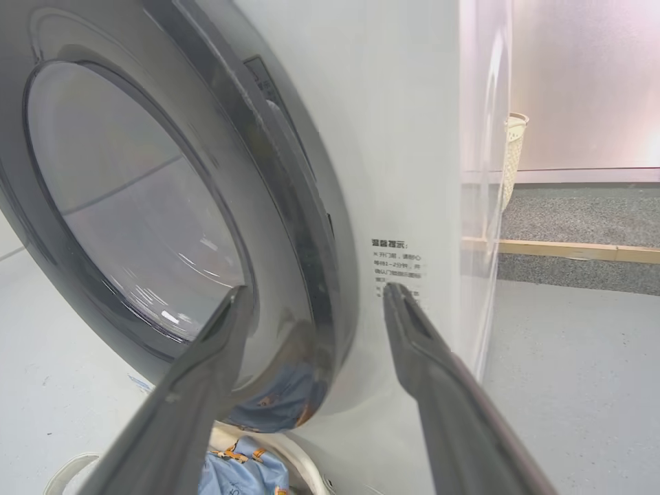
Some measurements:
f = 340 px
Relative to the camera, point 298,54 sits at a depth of 176 mm.
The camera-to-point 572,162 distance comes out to 1003 mm.
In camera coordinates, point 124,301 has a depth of 430 mm.
